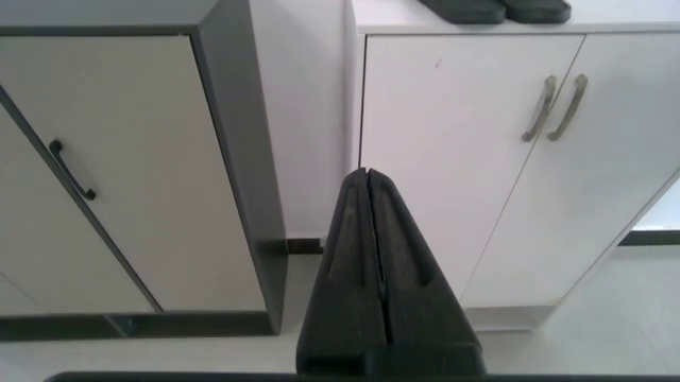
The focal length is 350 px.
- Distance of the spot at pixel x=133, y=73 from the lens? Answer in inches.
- 15.6 in
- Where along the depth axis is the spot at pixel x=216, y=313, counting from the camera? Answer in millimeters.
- 815 mm
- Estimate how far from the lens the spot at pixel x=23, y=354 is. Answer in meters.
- 0.809 m
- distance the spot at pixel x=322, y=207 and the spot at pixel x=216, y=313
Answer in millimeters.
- 391 mm
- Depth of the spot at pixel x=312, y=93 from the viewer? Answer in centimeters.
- 75.3 cm
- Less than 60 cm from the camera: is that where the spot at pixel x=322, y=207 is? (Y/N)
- N
